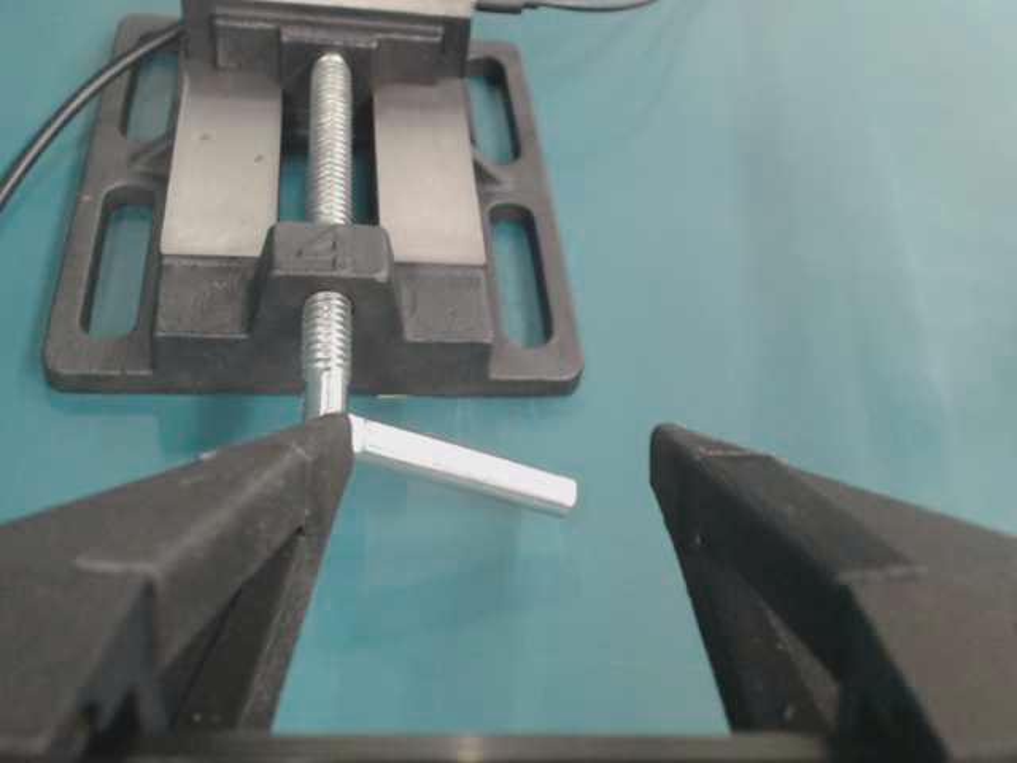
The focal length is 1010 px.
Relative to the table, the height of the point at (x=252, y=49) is 40 mm.
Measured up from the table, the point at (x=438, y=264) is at 31 mm.
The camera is 264 mm above the table.
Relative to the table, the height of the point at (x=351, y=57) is 43 mm.
